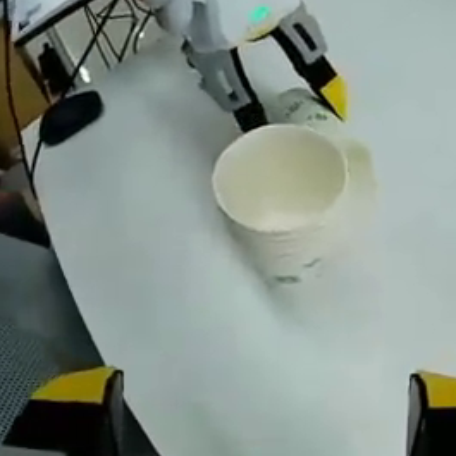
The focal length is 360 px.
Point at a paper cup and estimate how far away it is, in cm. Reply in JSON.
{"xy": [279, 179], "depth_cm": 22.7}
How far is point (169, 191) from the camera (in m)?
0.344
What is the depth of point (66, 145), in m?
0.415
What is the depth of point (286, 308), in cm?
26.4
